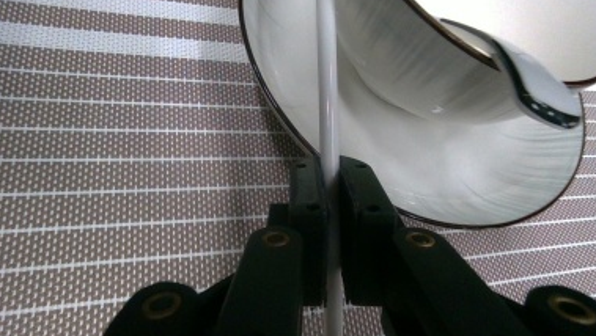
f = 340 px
Query: What distance is the surface at (360, 126) from the camera at in mm? A rough figure will do.
Result: 161 mm.
Query: Compare the depth of the surface at (87, 142) and the surface at (387, 102); which is closer to the camera?
Result: The surface at (87, 142).
Query: How far off is the surface at (69, 262) from whoever took this picture in mm? A rough figure will do.
Result: 113 mm.
Query: Checking: how far is the surface at (87, 142) from the surface at (65, 19) in mm? A rough figure will do.
Result: 60 mm.
Query: Which one is deeper in the image, the surface at (65, 19) or the surface at (559, 266)?
Result: The surface at (559, 266).
Query: Depth estimate for the surface at (535, 2), please. In mm, please. A rough figure will do.
Result: 154 mm.
